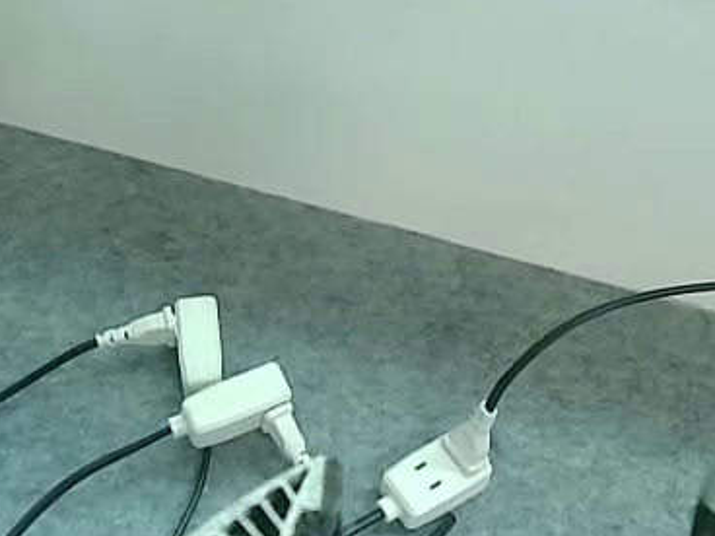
**Question:** Distance of the spot at (410, 105) relative to the spot at (146, 24)? Measure in centimetres. Format: JSON
**Answer:** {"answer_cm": 15.0}

**Question:** Which object lies further away from the lens, the spot at (224, 476) or the spot at (146, 24)? Format: JSON
**Answer:** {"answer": "spot at (146, 24)"}

**Question:** Tell me which of the spot at (416, 268) and the spot at (136, 484) sits nearer to the lens. Format: JSON
**Answer:** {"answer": "spot at (136, 484)"}

**Question:** Between the spot at (224, 476) and the spot at (416, 268), what's the distance? Measure in centimetres. Format: JSON
**Answer:** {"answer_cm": 17.5}

**Question:** How far away does the spot at (317, 8) sit from the point where this was shot? Measure in centimetres. Format: JSON
**Answer:** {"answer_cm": 45.8}

**Question:** Estimate the real-world distance between the spot at (317, 8) and the spot at (136, 484). Measure in centimetres. Format: JSON
**Answer:** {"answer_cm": 25.2}

